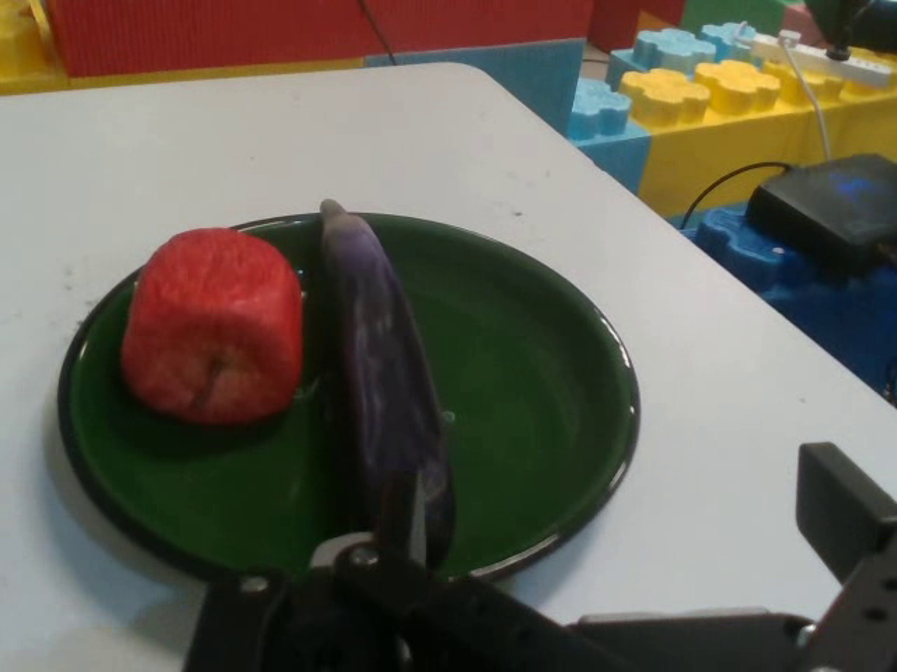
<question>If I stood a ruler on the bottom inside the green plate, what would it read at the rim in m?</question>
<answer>0.03</answer>
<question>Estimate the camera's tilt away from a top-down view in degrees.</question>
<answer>52</answer>
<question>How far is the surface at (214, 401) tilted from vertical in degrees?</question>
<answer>8</answer>
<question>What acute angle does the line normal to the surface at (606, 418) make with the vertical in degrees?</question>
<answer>48</answer>
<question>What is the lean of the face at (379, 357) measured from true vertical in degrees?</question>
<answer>89</answer>
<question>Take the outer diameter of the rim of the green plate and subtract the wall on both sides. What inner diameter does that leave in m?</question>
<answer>0.21</answer>
